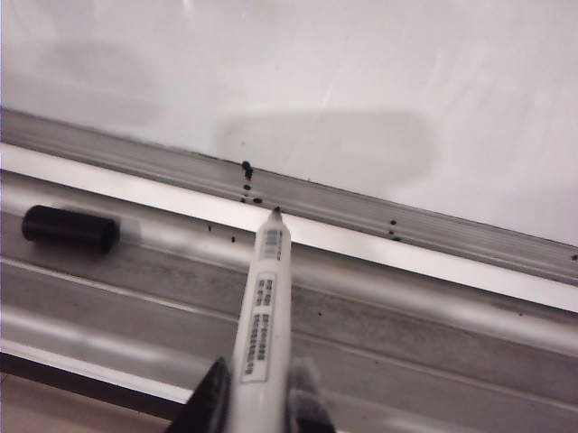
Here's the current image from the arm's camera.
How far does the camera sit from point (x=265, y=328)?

approximately 0.105 m

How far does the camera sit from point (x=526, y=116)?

approximately 0.135 m

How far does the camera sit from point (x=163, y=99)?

approximately 0.156 m

